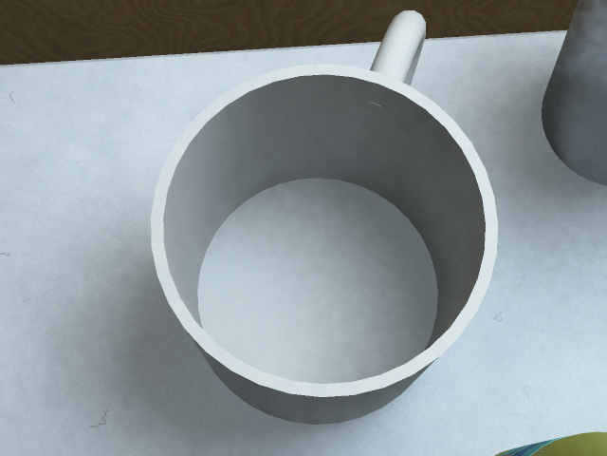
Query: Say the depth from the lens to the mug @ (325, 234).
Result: ~29.7 cm.
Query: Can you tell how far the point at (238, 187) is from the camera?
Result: ~28.3 cm.
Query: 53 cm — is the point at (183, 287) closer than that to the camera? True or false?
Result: True.
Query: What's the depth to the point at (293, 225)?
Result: ~29.7 cm.
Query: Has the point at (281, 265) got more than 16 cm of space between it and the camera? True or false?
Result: True.
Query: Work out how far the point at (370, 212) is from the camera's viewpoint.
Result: ~29.9 cm.
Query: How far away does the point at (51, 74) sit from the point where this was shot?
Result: ~31.7 cm.
